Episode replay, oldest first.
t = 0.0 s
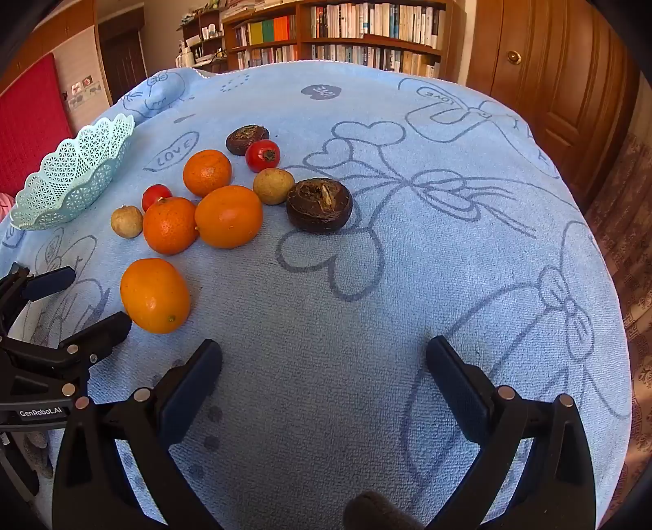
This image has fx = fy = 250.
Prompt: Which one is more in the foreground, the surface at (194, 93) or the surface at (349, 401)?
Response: surface at (349, 401)

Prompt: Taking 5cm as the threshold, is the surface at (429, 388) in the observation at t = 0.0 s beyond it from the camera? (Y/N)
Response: Y.

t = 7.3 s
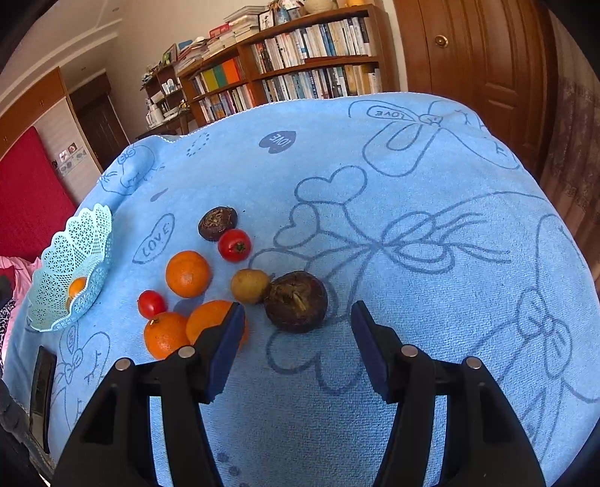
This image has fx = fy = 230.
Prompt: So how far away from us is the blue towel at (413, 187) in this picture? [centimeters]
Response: 20.2

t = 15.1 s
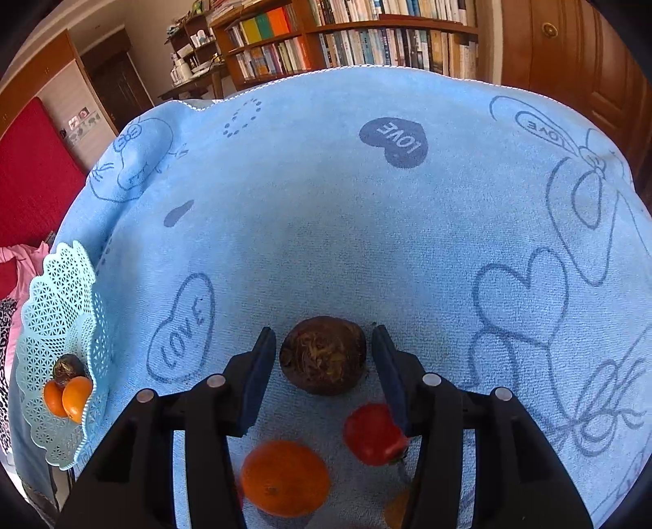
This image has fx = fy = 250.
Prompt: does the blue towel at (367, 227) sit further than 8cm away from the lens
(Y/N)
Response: Y.

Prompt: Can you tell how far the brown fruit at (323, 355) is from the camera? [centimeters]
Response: 10.5

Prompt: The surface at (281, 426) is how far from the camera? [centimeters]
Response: 10.9

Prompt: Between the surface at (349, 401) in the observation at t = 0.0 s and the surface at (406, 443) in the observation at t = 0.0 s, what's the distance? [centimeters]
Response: 3.2

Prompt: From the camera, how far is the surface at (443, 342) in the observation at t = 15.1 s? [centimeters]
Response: 11.3

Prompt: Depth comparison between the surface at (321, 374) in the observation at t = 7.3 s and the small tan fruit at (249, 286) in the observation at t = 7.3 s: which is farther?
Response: small tan fruit at (249, 286) in the observation at t = 7.3 s

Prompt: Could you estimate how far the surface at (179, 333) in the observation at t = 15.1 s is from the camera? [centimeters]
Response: 14.7

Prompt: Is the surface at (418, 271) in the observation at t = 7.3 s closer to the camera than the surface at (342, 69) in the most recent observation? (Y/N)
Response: Y.

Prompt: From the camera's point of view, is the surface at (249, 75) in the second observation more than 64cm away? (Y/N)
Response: Y.

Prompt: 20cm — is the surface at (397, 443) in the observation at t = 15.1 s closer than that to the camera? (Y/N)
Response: Y.

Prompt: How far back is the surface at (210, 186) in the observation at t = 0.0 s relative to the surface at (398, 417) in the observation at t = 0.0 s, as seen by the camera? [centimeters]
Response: 7.5

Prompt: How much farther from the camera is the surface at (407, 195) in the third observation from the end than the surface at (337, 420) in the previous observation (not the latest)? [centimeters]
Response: 7.1

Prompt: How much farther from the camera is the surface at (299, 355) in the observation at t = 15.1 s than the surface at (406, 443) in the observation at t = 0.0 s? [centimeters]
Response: 2.6

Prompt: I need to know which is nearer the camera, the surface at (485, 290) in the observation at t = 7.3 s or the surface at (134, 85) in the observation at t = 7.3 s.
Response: surface at (485, 290) in the observation at t = 7.3 s

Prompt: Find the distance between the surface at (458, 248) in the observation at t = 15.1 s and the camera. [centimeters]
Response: 13.4

